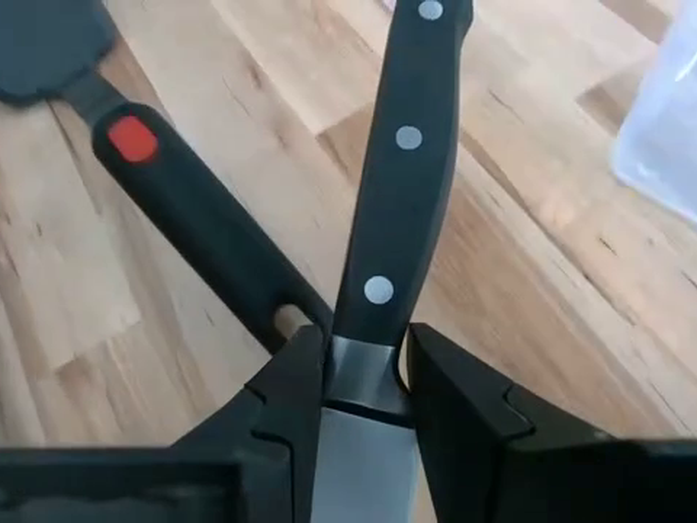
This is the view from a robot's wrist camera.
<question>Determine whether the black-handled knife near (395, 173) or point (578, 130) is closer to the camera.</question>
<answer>The black-handled knife near (395, 173)</answer>
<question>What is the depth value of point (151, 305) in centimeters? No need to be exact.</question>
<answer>~17 centimetres</answer>
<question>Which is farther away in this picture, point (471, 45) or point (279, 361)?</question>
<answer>Point (471, 45)</answer>
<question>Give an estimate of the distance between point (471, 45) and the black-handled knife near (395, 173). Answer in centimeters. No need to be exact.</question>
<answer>~12 centimetres</answer>
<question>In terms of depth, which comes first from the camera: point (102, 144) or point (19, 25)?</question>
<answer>Point (102, 144)</answer>
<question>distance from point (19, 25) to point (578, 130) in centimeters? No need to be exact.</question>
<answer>~25 centimetres</answer>
